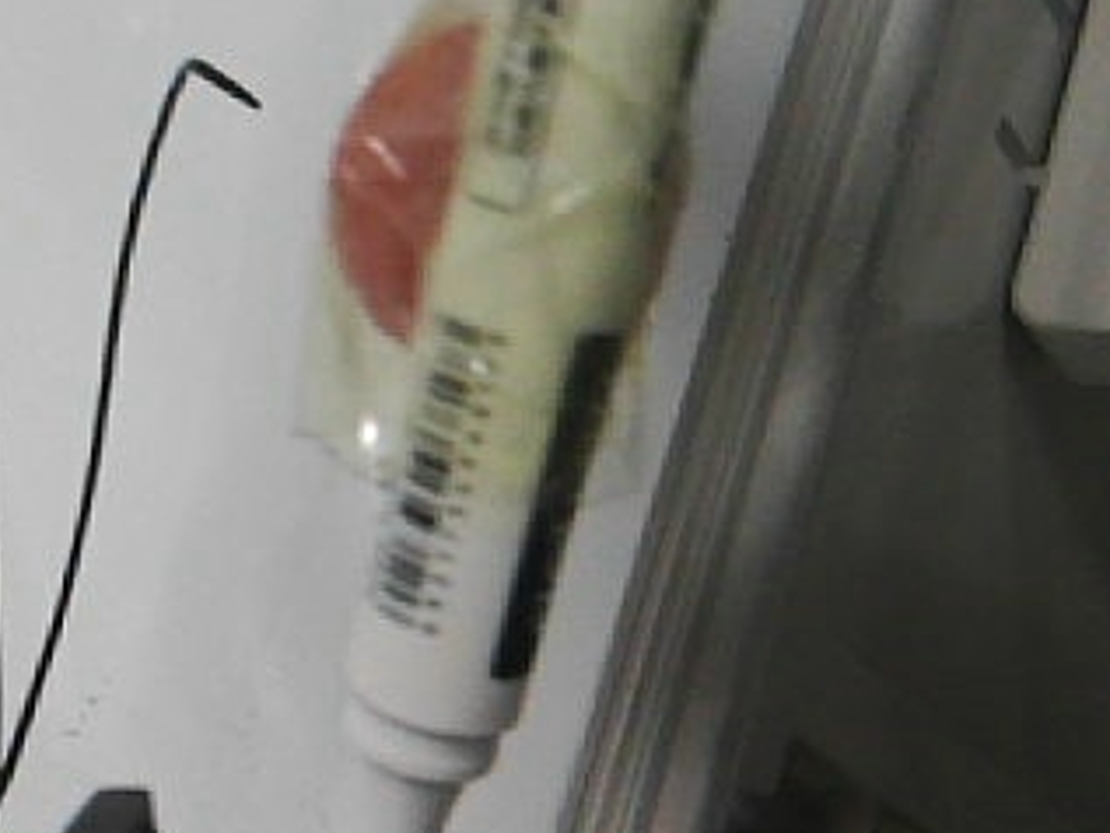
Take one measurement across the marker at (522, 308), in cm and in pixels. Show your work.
True span ≈ 1.4 cm
Edges: (428, 287), (629, 332)
Span in the image = sqrt((629 - 428)^2 + (332 - 287)^2) = 206 px
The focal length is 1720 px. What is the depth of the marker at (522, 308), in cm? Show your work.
Distance from the camera = focal length * true span / span in the image = 1720 * 1.4 / 206 = 11.7 cm
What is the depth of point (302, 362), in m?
0.23
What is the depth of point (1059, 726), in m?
0.40
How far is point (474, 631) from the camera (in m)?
0.13
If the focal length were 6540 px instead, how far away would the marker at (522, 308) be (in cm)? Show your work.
Distance from the camera = focal length * true span / span in the image = 6540 * 1.4 / 206 = 44.4 cm
